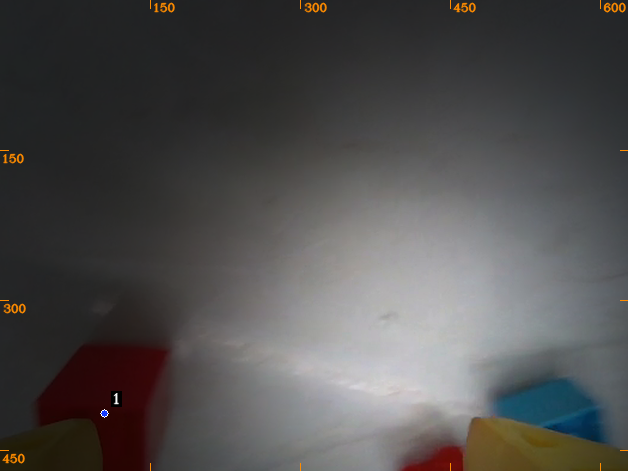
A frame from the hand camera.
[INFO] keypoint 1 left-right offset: left by 2 in
